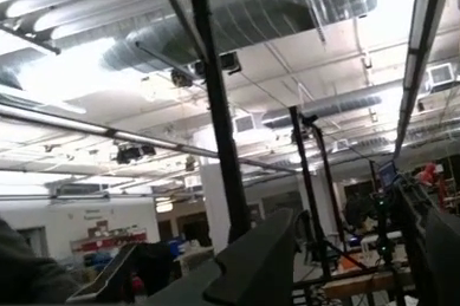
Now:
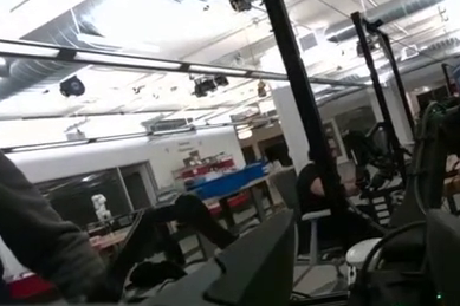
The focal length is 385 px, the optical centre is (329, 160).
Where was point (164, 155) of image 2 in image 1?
[66, 222]
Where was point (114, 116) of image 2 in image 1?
[13, 173]
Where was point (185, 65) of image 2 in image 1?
[111, 131]
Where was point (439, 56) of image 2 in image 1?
[367, 152]
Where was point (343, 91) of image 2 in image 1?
[273, 175]
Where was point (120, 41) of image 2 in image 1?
[41, 98]
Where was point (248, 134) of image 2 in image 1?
[168, 207]
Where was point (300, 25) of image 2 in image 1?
[239, 107]
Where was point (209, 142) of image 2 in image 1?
[122, 212]
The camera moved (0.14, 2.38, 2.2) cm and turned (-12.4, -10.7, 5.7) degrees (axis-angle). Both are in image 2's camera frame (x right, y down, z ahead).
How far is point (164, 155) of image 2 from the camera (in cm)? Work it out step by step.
Match in image 1: (66, 222)
Lens distortion: small
Without the rotation = (66, 222) rotated by (12.4, 10.7, -5.7) degrees = (166, 156)
Disparity in x = 166 - 164 = 2 px, too small to triangulate
Depth by eye: about 542.1 cm
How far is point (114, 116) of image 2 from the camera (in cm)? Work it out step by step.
Match in image 1: (13, 173)
Lens distortion: small
Without the rotation = (13, 173) rotated by (12.4, 10.7, -5.7) degrees = (115, 117)
Disparity in x = 115 - 114 = 1 px, too small to triangulate
Depth by eye: about 527.7 cm
